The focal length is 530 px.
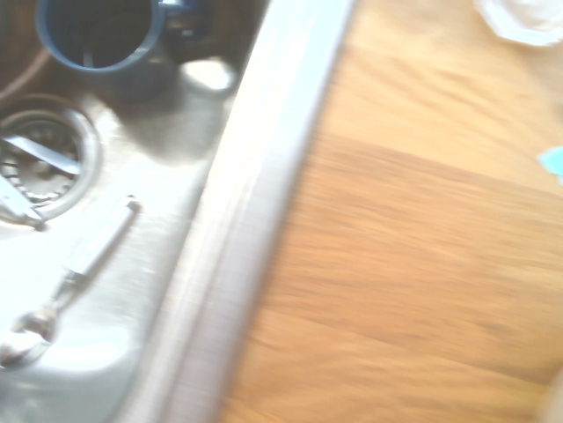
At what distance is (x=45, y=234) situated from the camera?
48.0 centimetres

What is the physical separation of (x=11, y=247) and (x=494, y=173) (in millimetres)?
405

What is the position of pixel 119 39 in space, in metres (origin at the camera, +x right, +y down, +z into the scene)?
(-0.148, -0.152, 0.488)

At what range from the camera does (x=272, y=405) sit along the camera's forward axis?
27.1 cm

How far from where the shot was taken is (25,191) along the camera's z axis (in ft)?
1.608

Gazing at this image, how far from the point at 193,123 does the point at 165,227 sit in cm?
9.9

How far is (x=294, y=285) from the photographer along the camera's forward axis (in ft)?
0.911

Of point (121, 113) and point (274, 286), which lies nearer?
point (274, 286)

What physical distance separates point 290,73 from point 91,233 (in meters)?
0.276

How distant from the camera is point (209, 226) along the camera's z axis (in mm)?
279

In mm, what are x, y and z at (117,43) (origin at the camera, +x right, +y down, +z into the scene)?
(-150, -148, 488)

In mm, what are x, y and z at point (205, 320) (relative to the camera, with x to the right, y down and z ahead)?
(-39, 58, 273)

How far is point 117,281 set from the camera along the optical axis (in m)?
0.476

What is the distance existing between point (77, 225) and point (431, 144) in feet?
1.086

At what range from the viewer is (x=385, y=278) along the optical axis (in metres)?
0.280

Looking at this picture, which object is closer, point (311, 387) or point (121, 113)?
point (311, 387)

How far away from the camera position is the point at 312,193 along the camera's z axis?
28.3 centimetres

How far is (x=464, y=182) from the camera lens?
286 millimetres

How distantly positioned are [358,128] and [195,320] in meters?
0.132

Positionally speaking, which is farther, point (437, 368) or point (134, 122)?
point (134, 122)

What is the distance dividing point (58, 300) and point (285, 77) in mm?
309
